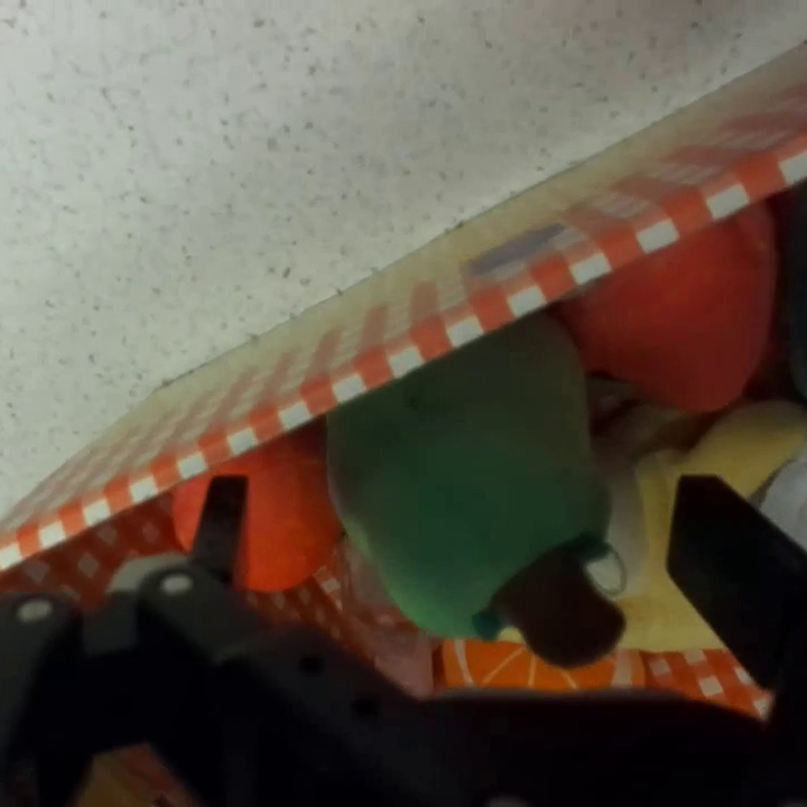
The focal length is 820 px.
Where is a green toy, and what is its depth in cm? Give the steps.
Position in the image: (461, 470)
Edge pixels: (348, 532), (602, 482)
Size in the image = sqrt((602 - 348)^2 + (532 - 482)^2) = 259 px
True size: about 5.2 cm
Depth = focal length * true size / size in the image = 820 * 5.2 / 259 = 16.5 cm
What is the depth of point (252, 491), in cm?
20.2
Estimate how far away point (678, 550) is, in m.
0.158
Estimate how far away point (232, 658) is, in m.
0.094
